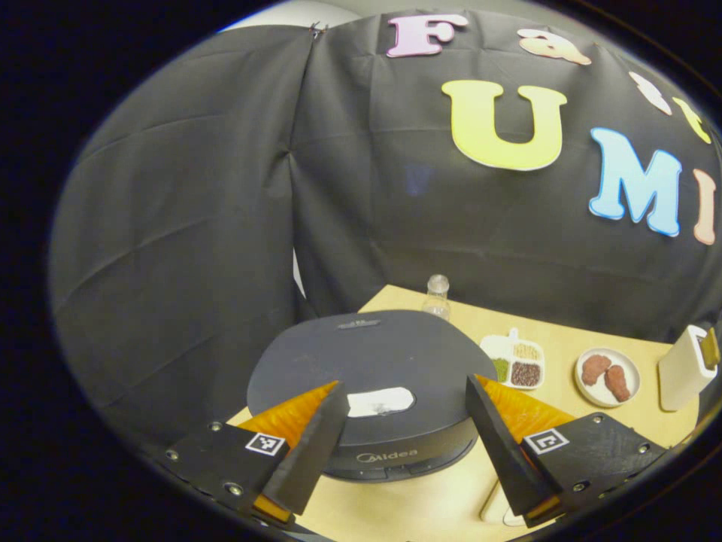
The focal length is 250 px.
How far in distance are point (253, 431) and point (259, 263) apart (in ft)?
2.47

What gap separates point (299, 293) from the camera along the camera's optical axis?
37.48 inches

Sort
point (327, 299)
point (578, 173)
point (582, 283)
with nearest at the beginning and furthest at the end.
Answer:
point (578, 173), point (582, 283), point (327, 299)

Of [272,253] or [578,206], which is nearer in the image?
[578,206]

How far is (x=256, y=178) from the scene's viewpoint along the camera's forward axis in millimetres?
672

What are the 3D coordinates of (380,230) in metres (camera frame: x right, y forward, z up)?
(0.056, 0.721, 0.139)

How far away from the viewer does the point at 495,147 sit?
0.46 m

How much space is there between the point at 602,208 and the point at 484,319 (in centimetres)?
49.1

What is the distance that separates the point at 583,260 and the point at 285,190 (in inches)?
37.70

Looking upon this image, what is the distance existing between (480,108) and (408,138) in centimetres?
22.8

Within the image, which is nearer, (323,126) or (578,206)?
(578,206)

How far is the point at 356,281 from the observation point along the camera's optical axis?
85.7 cm

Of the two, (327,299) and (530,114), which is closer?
(530,114)

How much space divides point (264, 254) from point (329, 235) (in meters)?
0.24

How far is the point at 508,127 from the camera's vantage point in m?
0.42

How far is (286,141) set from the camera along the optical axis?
0.71 meters

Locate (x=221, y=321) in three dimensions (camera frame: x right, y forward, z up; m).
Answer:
(-0.476, 0.692, -0.179)

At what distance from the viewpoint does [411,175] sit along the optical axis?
60.0cm

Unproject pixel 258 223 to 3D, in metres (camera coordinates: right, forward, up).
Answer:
(-0.342, 0.727, 0.172)

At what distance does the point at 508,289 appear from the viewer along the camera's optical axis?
1.927 feet

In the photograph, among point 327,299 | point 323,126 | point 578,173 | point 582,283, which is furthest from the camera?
point 327,299

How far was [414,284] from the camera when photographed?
74.1cm

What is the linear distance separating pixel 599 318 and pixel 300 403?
2.699 ft
